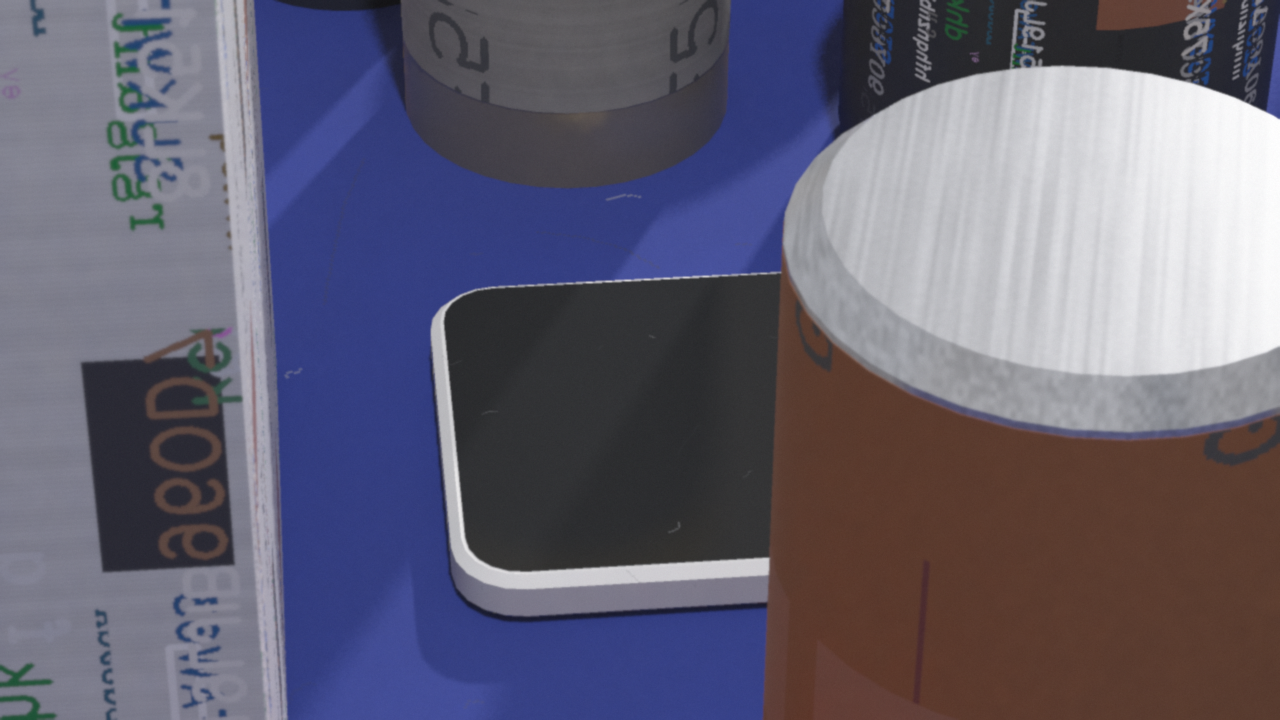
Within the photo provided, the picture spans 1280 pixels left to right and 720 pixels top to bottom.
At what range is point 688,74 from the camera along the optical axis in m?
0.60

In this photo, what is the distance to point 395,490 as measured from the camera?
1.776 ft

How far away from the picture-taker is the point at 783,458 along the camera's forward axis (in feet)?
1.31

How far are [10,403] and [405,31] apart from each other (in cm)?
27.4

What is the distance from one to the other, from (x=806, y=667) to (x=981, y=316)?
54 millimetres

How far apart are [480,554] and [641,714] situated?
0.113 feet

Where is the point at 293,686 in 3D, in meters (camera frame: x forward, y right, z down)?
(0.506, -0.048, 0.046)

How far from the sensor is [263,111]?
624 millimetres

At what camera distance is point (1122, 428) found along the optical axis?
363 mm

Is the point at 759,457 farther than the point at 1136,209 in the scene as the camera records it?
Yes

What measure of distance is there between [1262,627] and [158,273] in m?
0.13

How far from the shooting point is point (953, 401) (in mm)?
366

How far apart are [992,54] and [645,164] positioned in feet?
0.23

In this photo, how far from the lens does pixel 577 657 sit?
0.51 m

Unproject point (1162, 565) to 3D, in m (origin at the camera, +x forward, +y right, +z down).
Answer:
(0.374, 0.054, 0.021)

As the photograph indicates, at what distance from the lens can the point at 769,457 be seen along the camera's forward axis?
0.54 metres

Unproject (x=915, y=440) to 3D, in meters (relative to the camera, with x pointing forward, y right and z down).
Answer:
(0.372, 0.028, 0.008)

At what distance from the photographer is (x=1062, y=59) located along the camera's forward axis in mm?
564

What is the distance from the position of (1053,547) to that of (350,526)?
0.18 meters

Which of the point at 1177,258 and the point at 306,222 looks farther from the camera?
the point at 306,222

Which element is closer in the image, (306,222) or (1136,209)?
(1136,209)

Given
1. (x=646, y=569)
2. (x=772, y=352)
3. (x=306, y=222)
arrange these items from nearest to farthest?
(x=646, y=569) → (x=772, y=352) → (x=306, y=222)

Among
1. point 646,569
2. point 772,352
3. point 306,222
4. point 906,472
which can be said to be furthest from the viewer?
point 306,222
